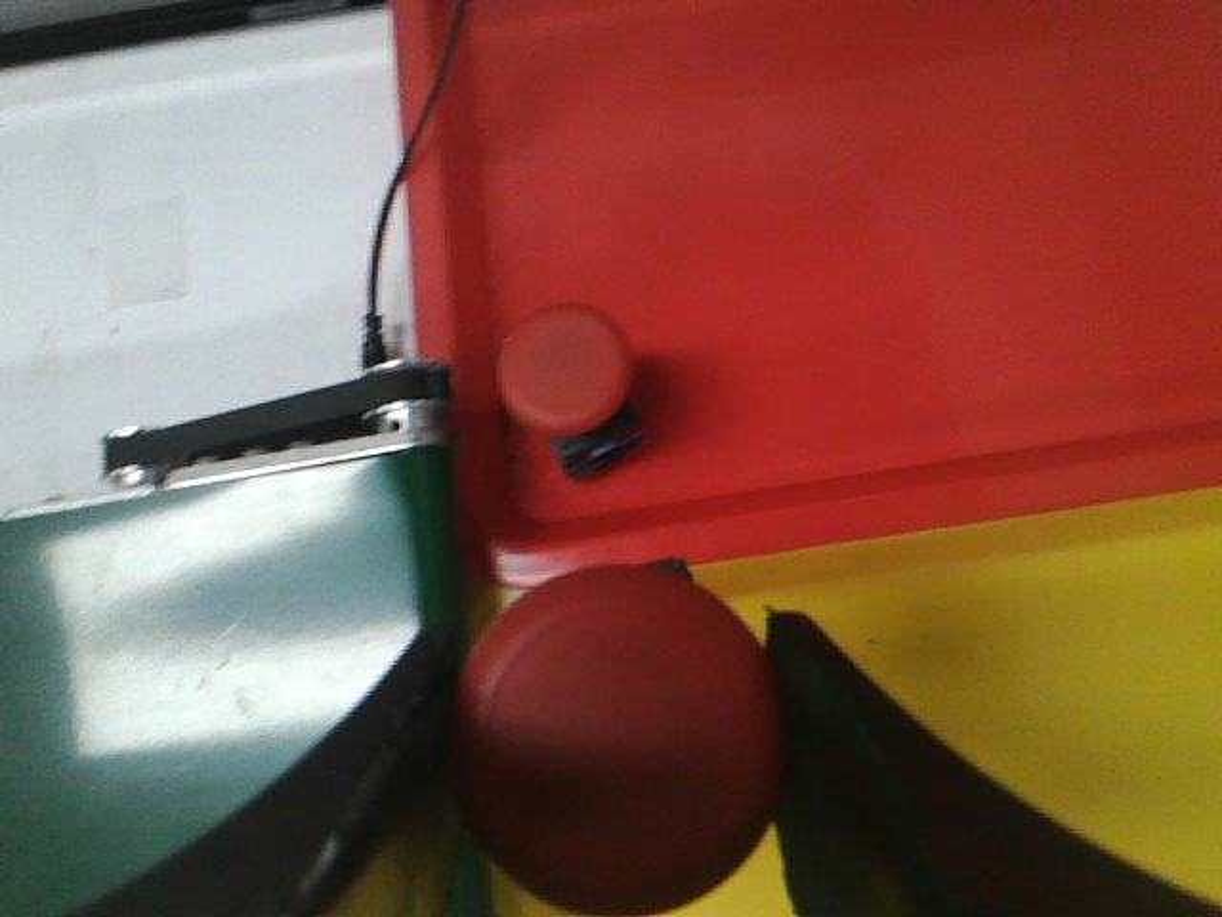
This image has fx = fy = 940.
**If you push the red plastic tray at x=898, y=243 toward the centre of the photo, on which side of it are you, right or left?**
Right

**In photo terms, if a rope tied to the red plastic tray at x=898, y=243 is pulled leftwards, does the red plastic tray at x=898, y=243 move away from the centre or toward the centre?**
Toward the centre

